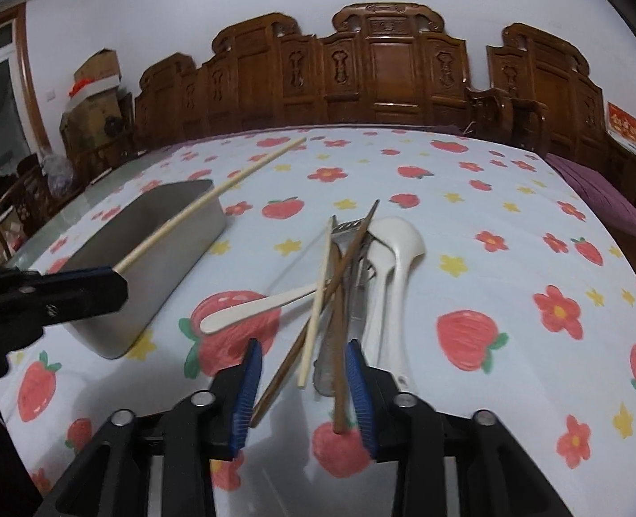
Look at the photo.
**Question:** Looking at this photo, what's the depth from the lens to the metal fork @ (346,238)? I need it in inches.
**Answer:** About 9.1in from the camera.

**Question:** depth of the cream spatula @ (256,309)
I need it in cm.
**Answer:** The cream spatula @ (256,309) sits about 16.0cm away.

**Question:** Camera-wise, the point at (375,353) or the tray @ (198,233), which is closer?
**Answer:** That's the point at (375,353).

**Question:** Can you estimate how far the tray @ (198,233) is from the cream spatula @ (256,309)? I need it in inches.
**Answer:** It comes to 5.2in.

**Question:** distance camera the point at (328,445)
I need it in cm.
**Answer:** I'd estimate 11.8cm.

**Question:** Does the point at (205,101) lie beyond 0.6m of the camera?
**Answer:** yep

